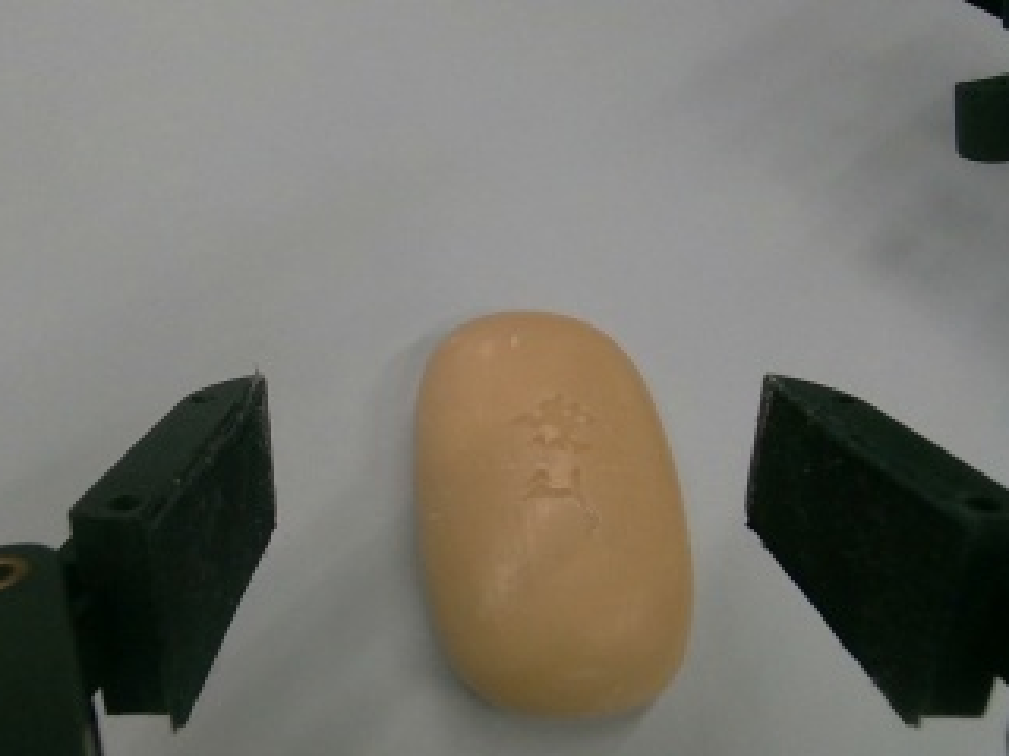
1. how long the peach-coloured oval soap bar seen at (547, 486) in real life
a) 52 mm b) 86 mm c) 238 mm d) 143 mm
b
2. How wide is the peach-coloured oval soap bar seen at (547, 486), for grasping purposes?
a) 6 mm b) 13 mm c) 53 mm d) 26 mm
c
3. Please report the distance between the lens and the peach-coloured oval soap bar seen at (547, 486).
a) 82 mm b) 136 mm c) 225 mm
b
